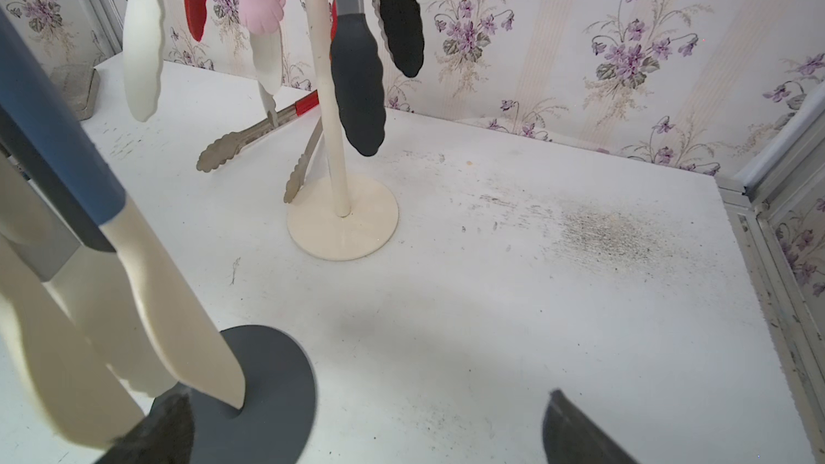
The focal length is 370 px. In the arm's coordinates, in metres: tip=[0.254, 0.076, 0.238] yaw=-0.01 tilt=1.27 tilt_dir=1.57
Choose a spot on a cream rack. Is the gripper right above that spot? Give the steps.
Cream rack: at (341, 221)
Where the gripper would land: below the picture
Gap right in the picture ≈ -0.033 m
Gap up in the picture ≈ 0.284 m
Picture right, in the arm's axes = (cos(yaw), sin(yaw)) = (cos(-0.01), sin(-0.01)) = (1.000, -0.010)
Picture up, in the arm's axes = (-sin(yaw), cos(yaw)) = (0.010, 1.000)
Move = gap right * picture right + gap up * picture up = -0.033 * (1.000, -0.010) + 0.284 * (0.010, 1.000) = (-0.030, 0.284) m
Target = tip + move = (0.254, 0.076) + (-0.030, 0.284) = (0.224, 0.360) m
Length of the move = sqrt((-0.030)^2 + 0.284^2) = 0.286 m
Lined up (within 0.02 m)? 0.286 >= 0.02, so no
